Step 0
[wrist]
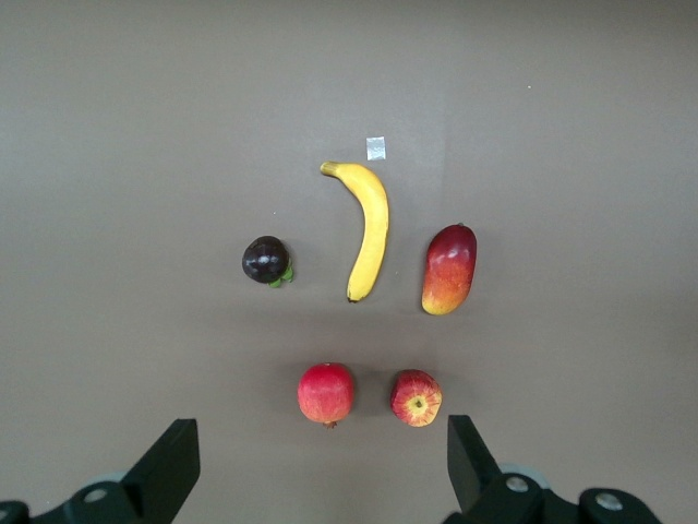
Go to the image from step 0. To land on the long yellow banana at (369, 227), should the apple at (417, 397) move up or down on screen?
up
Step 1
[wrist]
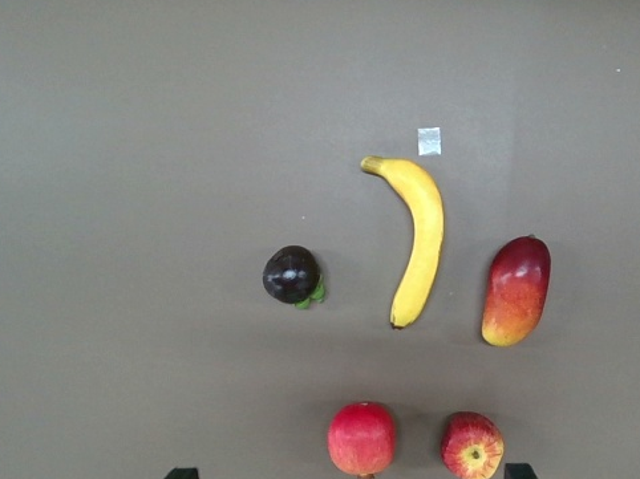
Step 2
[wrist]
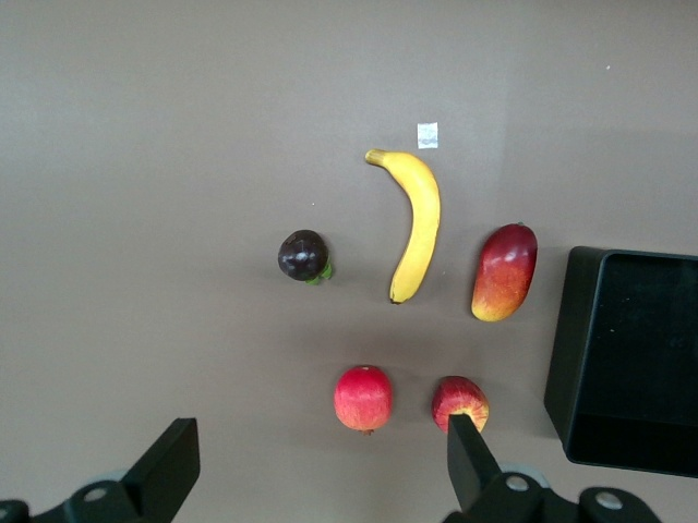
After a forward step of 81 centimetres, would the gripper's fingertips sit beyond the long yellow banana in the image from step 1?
yep
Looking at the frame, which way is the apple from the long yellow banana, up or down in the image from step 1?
down
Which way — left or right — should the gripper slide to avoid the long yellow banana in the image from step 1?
left
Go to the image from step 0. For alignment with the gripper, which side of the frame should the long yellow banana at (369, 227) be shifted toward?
left
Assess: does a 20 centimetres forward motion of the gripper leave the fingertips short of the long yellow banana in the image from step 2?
yep
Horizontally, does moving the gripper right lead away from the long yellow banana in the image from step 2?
nope
